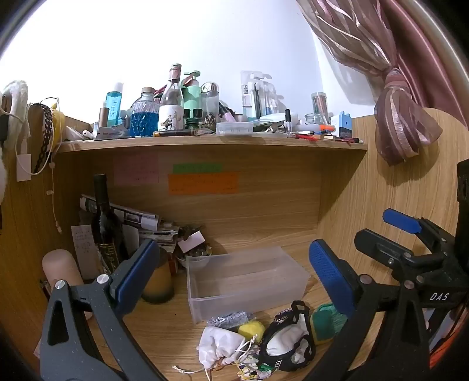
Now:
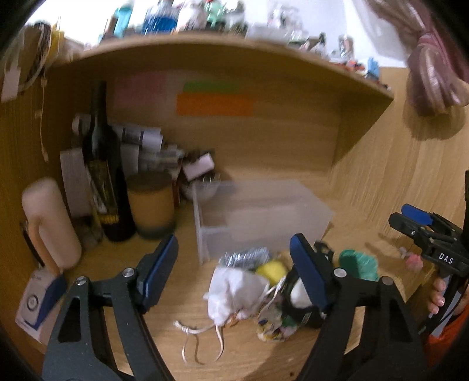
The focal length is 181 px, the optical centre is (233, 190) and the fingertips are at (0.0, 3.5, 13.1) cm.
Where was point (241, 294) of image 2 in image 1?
[223, 347]
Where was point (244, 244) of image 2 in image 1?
[231, 306]
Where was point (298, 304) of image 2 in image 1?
[273, 353]
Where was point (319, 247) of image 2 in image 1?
[296, 305]
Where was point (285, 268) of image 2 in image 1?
[262, 325]
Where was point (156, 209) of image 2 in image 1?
[155, 279]
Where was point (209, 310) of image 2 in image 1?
[200, 358]
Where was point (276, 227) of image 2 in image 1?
[261, 289]
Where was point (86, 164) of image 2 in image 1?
[96, 243]
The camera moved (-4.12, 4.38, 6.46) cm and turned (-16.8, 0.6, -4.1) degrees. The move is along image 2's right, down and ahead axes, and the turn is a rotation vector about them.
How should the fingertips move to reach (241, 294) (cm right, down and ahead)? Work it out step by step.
In image 1: (223, 347)
Lens distortion: too large to triangulate
Depth by eye ≈ 18.0 cm
Right of the camera ≈ 0.9 cm
Down from the camera ≈ 11.8 cm
Offset = (right, down, depth) − fingertips = (0.9, 11.8, 18.0) − (0.0, 3.5, 13.1) = (0.9, 8.3, 4.9) cm
Would the fingertips close on that exact spot? no
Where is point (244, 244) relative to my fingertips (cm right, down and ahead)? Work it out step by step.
In image 1: (231, 306)
Lens distortion: too large to triangulate
Depth by eye ≈ 27.8 cm
Right of the camera ≈ 1.8 cm
Down from the camera ≈ 8.5 cm
Offset = (right, down, depth) − fingertips = (1.8, 8.5, 27.8) − (0.0, 3.5, 13.1) = (1.8, 5.0, 14.7) cm
Would the fingertips close on that exact spot? no
